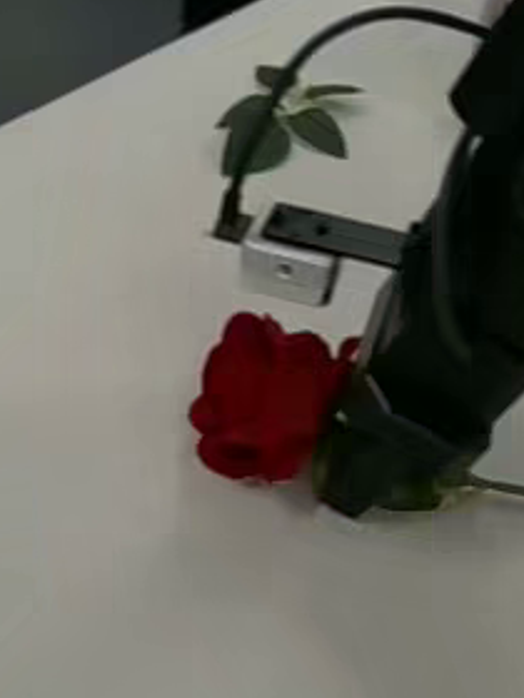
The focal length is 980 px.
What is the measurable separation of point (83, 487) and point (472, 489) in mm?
195

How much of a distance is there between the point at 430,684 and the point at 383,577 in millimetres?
58

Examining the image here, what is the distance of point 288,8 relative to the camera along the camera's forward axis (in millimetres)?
890

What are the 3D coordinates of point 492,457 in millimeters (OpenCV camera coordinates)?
(123, 58, 514)

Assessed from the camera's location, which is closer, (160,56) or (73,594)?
(73,594)

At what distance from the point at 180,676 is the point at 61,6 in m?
2.515

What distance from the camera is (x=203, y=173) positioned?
67.8 centimetres

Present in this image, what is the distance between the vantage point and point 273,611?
42.6 cm

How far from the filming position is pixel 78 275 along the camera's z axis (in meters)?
0.581

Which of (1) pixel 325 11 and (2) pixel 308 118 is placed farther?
(1) pixel 325 11

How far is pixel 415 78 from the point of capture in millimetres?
824

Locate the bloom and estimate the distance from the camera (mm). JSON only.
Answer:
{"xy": [268, 395], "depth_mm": 443}

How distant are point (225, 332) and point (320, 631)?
0.496 ft

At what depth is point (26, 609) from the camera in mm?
412

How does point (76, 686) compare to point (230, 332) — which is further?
point (230, 332)

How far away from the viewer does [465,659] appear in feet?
1.373

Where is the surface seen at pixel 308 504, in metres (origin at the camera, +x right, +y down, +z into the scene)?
(0.023, 0.077, 0.474)

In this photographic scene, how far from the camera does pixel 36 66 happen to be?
240.9 cm
